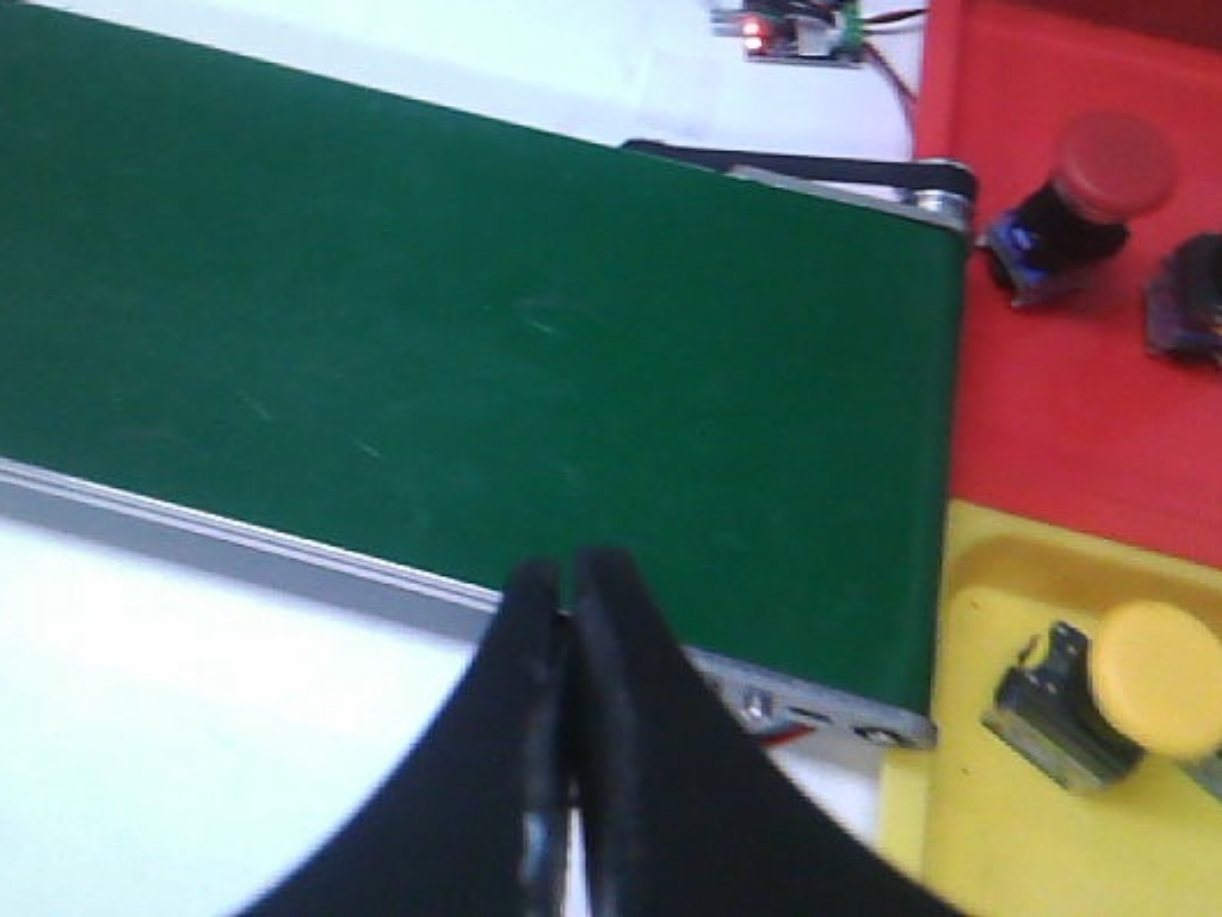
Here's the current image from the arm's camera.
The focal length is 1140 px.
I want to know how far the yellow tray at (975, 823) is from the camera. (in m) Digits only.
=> 0.346
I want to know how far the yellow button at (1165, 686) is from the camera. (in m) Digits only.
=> 0.291
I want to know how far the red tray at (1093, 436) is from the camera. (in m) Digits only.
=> 0.399
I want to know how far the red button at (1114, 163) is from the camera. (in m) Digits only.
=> 0.361
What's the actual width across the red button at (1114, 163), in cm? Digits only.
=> 3.6
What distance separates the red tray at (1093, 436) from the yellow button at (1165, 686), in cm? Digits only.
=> 12.5
